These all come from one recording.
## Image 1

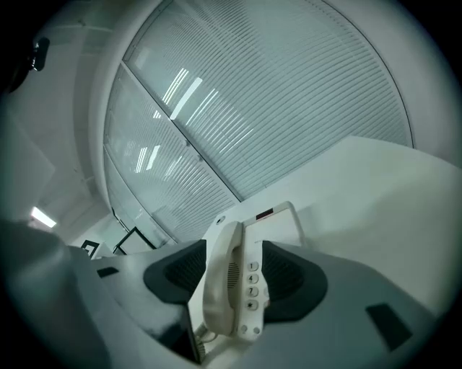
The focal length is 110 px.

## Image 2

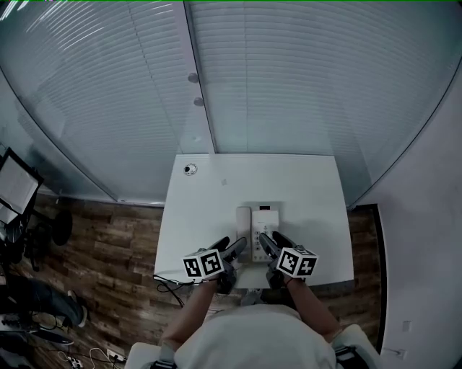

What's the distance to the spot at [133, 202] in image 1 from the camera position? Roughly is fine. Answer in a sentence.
From the lens, the spot at [133, 202] in image 1 is about 1.21 m away.
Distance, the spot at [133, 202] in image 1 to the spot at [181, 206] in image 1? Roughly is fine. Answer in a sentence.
The Euclidean distance from the spot at [133, 202] in image 1 to the spot at [181, 206] in image 1 measures 1.07 m.
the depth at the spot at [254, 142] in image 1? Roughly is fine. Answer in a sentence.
The camera sees the spot at [254, 142] in image 1 at a depth of 0.47 m.
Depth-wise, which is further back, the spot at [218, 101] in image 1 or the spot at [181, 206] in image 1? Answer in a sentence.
Between the spot at [218, 101] in image 1 and the spot at [181, 206] in image 1, the greater distance from the camera belongs to the spot at [181, 206] in image 1.
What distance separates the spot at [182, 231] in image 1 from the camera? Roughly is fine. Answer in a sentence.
The spot at [182, 231] in image 1 is at a depth of 1.01 m.
